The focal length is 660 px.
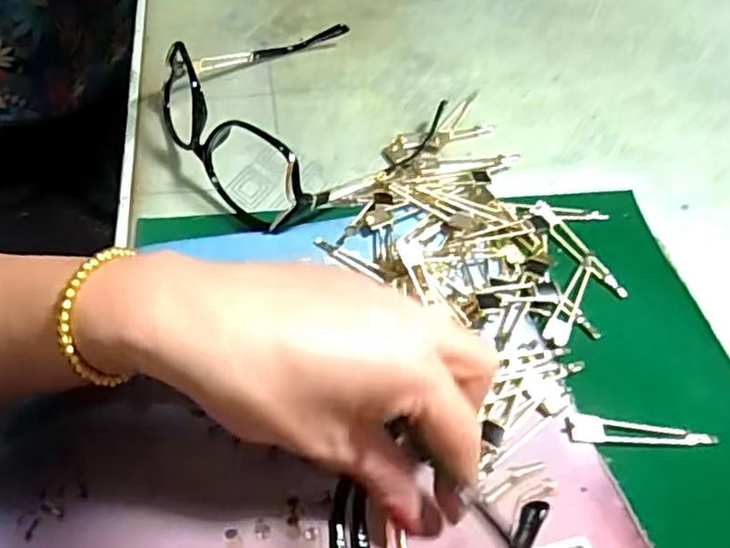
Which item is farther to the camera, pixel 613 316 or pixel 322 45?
pixel 322 45

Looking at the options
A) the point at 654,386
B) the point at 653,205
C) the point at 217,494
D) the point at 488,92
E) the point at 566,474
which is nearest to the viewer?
the point at 217,494

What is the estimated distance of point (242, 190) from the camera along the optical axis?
1.251 ft

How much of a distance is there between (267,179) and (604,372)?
205 mm

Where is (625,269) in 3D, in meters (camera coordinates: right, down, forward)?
(0.138, -0.005, 0.381)

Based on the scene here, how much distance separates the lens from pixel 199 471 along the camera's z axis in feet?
0.926

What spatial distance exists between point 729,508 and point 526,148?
0.214m

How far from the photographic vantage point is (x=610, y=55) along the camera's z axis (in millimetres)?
487

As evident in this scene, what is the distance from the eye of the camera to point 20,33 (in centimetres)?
109.8

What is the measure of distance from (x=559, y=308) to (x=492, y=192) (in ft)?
0.267

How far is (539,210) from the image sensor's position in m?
0.389

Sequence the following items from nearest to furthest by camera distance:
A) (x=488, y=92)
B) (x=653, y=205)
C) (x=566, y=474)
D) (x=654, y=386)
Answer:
(x=566, y=474)
(x=654, y=386)
(x=653, y=205)
(x=488, y=92)

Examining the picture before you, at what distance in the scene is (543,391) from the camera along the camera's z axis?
12.87 inches

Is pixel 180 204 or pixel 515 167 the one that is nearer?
pixel 180 204

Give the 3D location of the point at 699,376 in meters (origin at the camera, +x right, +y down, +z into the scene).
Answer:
(0.158, 0.047, 0.352)

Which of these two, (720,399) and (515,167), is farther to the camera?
(515,167)

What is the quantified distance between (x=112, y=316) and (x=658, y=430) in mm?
248

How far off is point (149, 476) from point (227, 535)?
40mm

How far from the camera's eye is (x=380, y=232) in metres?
0.368

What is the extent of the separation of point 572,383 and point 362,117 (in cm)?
20.2

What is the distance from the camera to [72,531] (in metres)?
0.272

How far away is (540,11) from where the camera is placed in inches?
20.38

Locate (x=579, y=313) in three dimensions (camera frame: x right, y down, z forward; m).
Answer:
(0.106, 0.017, 0.357)
